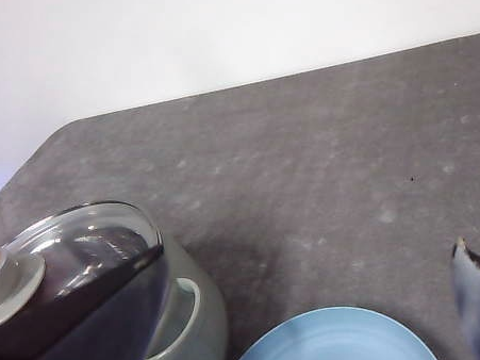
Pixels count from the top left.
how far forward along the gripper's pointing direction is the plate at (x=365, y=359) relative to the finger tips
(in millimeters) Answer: 200 mm
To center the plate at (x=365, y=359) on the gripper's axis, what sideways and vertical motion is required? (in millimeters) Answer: right by 47 mm, down by 225 mm
